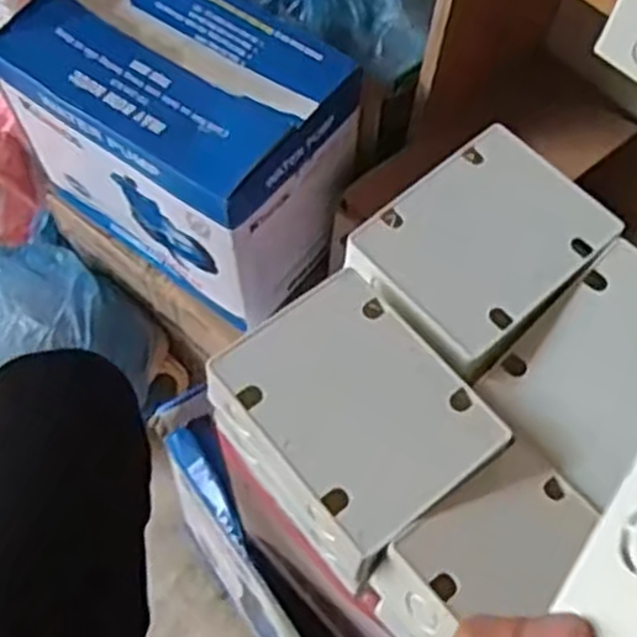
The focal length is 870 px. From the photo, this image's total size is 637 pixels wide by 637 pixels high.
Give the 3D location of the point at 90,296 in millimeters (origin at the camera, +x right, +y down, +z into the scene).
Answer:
(-274, -27, 1041)

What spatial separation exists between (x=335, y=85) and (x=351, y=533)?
48.5 cm

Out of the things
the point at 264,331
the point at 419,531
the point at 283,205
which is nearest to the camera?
the point at 419,531

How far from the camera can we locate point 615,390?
489 mm

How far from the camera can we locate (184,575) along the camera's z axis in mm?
1064

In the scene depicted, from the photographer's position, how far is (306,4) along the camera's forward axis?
905mm

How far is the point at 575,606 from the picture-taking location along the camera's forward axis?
0.25m

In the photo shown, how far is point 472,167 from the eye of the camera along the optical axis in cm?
54.2

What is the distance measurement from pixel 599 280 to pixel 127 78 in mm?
507

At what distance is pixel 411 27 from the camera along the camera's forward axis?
35.99 inches

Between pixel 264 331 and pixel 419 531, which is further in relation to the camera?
pixel 264 331

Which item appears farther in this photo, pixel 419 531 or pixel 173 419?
pixel 173 419

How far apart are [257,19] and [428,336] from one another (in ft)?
1.54

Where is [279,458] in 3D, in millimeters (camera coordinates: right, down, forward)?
(-20, 72, 460)

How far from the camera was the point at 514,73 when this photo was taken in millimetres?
1016

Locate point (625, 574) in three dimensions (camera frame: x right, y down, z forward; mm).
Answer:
(82, 68, 241)

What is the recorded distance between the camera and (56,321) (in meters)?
1.01

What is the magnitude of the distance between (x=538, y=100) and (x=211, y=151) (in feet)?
1.44

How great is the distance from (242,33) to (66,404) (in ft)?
1.38

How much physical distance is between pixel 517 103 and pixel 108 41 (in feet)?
1.59

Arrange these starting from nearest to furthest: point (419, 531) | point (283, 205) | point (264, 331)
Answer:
point (419, 531) < point (264, 331) < point (283, 205)

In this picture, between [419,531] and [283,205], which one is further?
[283,205]

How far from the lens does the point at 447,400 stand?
46.9 cm
